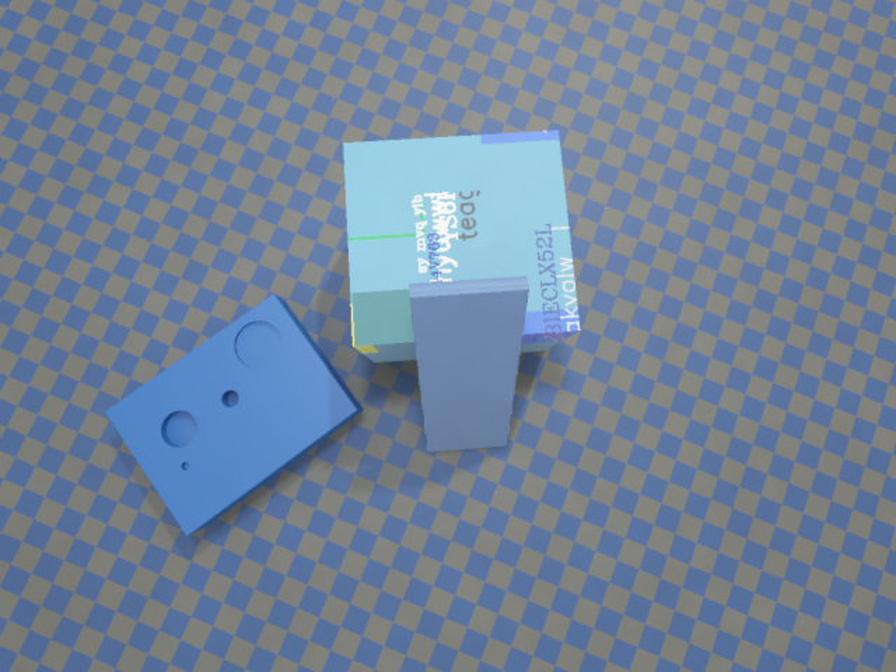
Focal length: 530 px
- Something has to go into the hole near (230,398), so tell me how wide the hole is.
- 11 mm.
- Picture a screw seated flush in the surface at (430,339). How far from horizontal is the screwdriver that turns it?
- 30°.
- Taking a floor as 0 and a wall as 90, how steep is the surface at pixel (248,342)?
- 0°.
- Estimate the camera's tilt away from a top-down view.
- 8°.
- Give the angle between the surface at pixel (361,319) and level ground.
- 0°.
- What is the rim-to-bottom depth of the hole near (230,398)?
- 10 mm.
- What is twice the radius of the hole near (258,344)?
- 29 mm.
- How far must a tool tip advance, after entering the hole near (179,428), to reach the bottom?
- 7 mm.
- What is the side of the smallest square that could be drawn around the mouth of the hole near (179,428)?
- 22 mm.
